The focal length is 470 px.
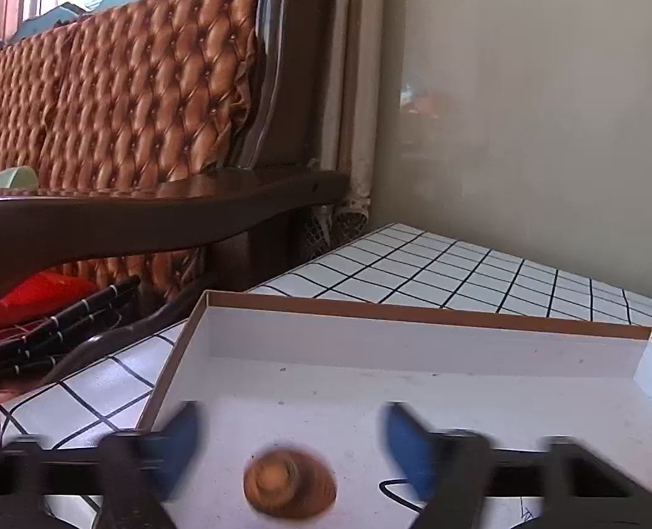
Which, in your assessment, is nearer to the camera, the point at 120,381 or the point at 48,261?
the point at 120,381

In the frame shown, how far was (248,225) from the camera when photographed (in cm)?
46.8

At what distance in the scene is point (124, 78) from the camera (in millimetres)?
635

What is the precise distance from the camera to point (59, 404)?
0.22 meters

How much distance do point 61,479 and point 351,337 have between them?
21.7 cm

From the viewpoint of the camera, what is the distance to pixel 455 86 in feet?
1.97

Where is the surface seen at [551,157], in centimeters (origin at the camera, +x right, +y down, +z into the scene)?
(29.8, -14.5, 55.6)

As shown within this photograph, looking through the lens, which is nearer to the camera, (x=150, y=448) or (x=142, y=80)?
(x=150, y=448)

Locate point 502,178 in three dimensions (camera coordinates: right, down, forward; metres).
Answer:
(0.241, -0.119, 0.599)

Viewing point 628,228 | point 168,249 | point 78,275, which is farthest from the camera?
point 78,275

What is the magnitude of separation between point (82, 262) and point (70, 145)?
0.21m

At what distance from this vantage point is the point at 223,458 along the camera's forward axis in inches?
7.99

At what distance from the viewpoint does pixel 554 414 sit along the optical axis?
25.7 cm

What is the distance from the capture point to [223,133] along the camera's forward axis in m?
0.54

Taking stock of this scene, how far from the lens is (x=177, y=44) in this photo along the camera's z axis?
58.4 centimetres

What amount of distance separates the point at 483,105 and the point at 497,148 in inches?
2.44

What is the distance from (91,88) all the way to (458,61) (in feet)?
1.92

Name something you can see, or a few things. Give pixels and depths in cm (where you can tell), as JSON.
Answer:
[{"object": "checked tablecloth", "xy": [450, 268], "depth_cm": 50.5}, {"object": "wooden sofa", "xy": [107, 118], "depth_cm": 64.8}, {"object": "blurred brown fruit", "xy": [289, 486]}, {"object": "shallow white box", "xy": [419, 330], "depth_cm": 28.3}]
